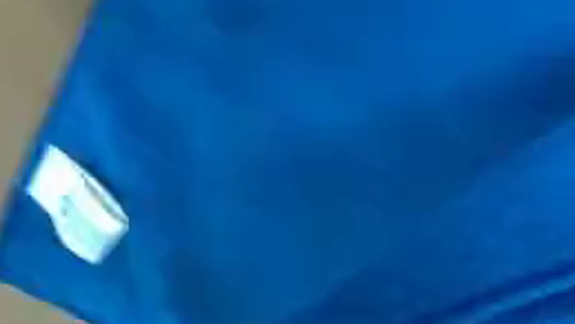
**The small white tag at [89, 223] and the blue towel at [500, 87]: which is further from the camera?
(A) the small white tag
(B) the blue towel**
A

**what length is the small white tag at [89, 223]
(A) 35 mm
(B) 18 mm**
A

